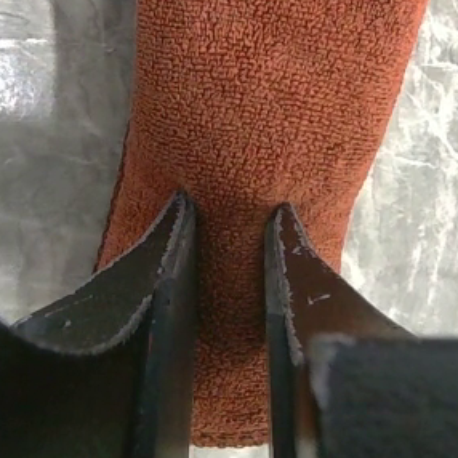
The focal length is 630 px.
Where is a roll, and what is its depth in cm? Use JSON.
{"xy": [298, 21], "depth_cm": 12.9}
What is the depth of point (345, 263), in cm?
24.0
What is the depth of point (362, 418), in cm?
3.1
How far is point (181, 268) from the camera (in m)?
0.10
